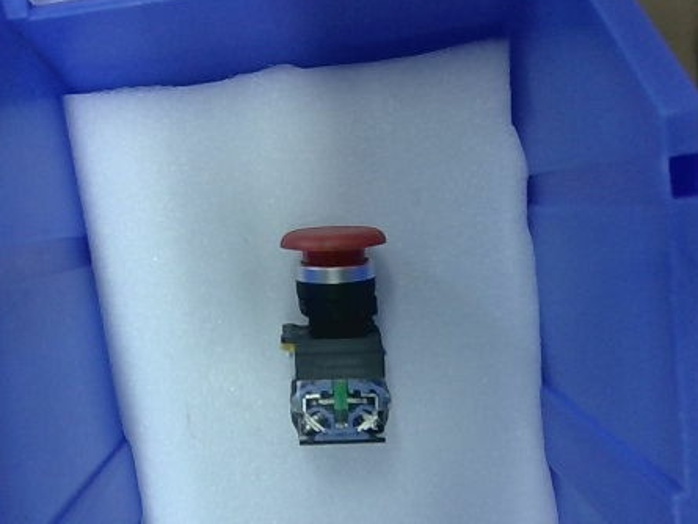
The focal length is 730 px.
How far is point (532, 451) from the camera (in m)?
0.30
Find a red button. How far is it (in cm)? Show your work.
Location: (325, 245)
Opposite edges: (281, 246), (375, 246)
Span in the image = 375 - 281 = 94 px
Actual span ≈ 3.3 cm
Depth = focal length × actual span / span in the image = 730 × 3.3 / 94 = 25.6 cm
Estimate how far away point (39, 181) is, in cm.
24.9
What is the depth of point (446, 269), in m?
0.29
